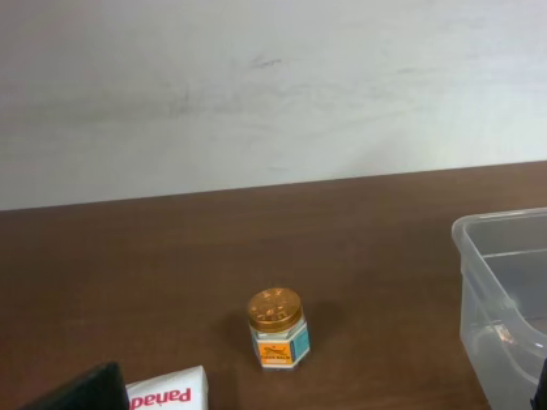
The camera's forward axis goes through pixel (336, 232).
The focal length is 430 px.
What are the camera-frame x, y, z coordinates of the jar, in centimetres? The axes are x right, y down, z forward.

(-4.3, 5.3, 29.9)

